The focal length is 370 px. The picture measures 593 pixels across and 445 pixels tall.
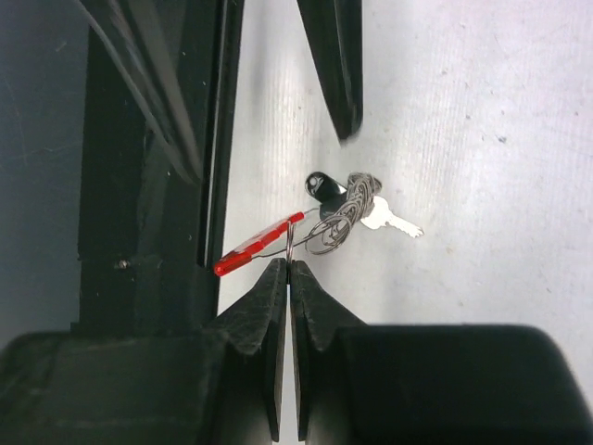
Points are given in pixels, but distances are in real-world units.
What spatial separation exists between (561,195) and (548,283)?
0.067 meters

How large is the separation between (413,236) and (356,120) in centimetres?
21.0

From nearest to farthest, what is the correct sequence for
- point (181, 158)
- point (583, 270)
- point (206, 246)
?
point (181, 158) < point (583, 270) < point (206, 246)

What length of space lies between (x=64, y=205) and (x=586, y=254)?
0.467 m

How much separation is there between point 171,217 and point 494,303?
287 mm

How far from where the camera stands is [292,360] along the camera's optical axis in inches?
12.76

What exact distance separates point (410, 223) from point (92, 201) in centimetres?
30.5

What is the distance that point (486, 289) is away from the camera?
0.934 feet

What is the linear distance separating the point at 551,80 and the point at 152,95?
0.974 ft

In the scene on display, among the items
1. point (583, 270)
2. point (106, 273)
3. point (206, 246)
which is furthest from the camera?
point (106, 273)

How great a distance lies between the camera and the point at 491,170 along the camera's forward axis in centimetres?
28.0

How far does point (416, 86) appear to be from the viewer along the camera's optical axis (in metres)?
0.290

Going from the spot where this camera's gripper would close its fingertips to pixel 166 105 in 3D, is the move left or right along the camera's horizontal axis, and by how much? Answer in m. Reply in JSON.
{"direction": "left", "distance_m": 0.030}

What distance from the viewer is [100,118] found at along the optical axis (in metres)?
0.357

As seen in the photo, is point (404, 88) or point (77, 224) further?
point (77, 224)

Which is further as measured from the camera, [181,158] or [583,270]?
[583,270]

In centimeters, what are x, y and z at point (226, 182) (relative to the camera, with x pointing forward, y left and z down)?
(33.2, 6.2, -3.6)

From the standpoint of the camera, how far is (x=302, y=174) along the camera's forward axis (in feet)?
1.031

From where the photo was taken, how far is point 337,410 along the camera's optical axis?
0.046 m

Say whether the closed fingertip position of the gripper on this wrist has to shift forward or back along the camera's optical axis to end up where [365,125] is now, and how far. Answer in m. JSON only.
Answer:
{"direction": "forward", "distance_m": 0.151}

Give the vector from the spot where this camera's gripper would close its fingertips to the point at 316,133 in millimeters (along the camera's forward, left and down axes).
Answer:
(161, -21, -93)

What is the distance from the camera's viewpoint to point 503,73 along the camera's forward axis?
10.83 inches

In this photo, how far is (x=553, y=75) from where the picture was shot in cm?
26.8

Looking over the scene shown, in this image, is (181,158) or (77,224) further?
(77,224)

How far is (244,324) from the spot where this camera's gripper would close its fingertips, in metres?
0.068

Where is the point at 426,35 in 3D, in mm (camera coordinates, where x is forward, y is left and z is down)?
(286, -105, -147)

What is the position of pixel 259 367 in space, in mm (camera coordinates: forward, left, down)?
(58, 6, 23)
